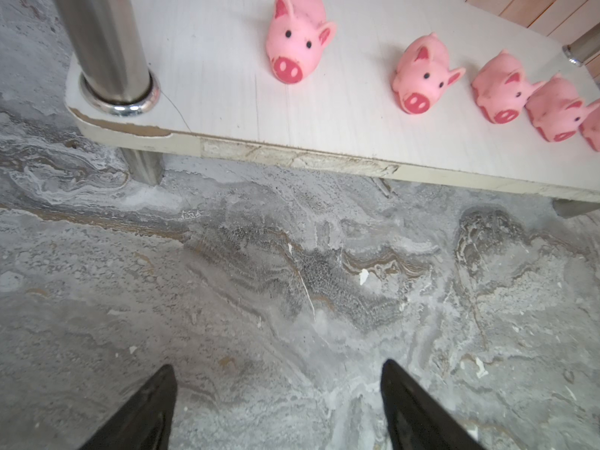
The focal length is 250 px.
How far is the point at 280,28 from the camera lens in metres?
0.13

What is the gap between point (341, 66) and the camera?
16.7 centimetres

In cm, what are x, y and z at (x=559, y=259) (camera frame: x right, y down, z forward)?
(27.9, 3.5, 29.7)

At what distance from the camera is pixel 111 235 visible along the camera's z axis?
0.14m

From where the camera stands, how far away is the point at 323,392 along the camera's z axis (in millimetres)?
158

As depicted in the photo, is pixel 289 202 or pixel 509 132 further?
pixel 509 132

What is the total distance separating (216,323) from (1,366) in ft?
0.33

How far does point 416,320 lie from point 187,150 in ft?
0.64

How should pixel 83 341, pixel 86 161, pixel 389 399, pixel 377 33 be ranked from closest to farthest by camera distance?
1. pixel 389 399
2. pixel 83 341
3. pixel 86 161
4. pixel 377 33

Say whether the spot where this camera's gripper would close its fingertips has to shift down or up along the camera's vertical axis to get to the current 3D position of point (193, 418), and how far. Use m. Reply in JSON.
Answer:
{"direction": "down", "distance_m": 0.045}

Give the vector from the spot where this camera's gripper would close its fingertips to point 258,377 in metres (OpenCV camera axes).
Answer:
(-0.017, 0.033, 0.053)

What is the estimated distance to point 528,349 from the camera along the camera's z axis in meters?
0.24

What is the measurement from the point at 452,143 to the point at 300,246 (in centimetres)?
12.4

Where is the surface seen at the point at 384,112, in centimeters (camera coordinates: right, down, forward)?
(5.3, -6.7, 16.8)

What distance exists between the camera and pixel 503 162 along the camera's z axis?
0.20 metres

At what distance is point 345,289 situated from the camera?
188mm

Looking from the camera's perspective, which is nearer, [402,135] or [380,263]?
[402,135]

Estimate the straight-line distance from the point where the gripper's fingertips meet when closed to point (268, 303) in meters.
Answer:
0.07

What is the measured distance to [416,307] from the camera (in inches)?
8.13

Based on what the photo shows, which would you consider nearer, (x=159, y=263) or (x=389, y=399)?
(x=389, y=399)

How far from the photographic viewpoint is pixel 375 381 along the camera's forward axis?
173 mm

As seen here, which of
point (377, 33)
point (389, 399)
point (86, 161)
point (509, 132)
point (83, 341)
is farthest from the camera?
point (509, 132)

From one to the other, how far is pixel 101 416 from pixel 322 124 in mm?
181

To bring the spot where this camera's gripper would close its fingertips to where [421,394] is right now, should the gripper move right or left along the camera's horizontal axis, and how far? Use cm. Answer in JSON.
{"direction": "right", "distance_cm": 4.3}

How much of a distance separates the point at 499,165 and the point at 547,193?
0.216 ft

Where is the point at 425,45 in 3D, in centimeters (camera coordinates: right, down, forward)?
(7.2, -9.7, 15.6)

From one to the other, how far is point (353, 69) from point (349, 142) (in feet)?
0.19
